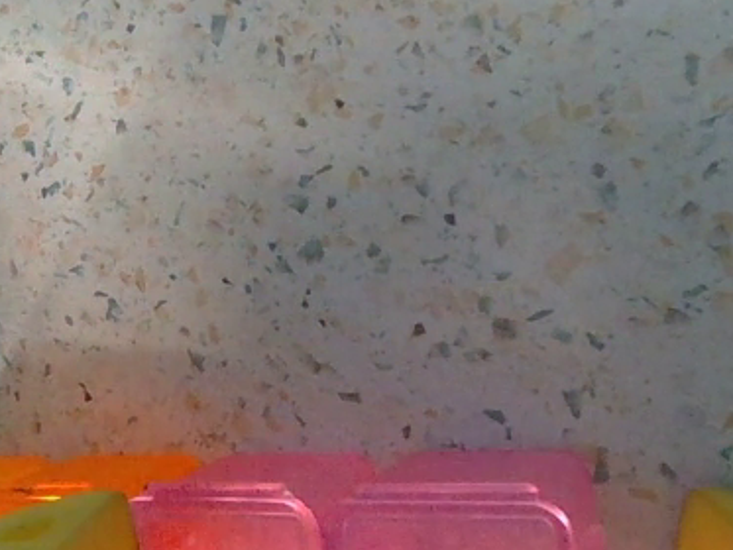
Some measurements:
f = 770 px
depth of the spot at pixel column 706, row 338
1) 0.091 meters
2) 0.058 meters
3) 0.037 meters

1) 0.091 meters

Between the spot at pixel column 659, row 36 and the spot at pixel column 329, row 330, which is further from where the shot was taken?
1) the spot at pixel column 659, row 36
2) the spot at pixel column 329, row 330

2) the spot at pixel column 329, row 330

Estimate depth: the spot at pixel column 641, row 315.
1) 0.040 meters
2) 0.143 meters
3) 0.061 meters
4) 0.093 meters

4) 0.093 meters

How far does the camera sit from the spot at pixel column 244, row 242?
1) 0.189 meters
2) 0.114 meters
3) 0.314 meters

2) 0.114 meters

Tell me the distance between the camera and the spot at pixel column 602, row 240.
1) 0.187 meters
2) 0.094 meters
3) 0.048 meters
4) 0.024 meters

2) 0.094 meters

